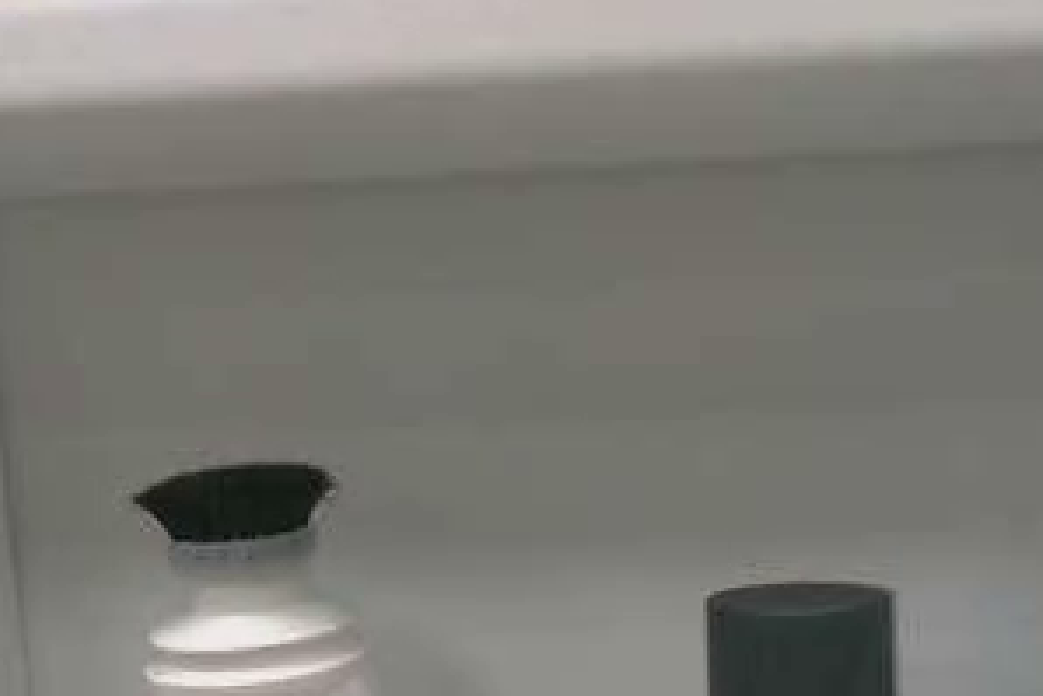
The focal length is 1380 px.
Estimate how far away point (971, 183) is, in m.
0.289
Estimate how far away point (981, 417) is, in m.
0.294
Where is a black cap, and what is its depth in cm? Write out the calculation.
Pixel: (796, 652)
Endpoints: (713, 676), (894, 670)
Apparent span = √((894 − 713)² + (676 − 670)²) = 181 px
True span ≈ 3.1 cm
Depth = focal length × true span ÷ apparent span = 1380 × 3.1 ÷ 181 = 23.6 cm
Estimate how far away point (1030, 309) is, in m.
0.291
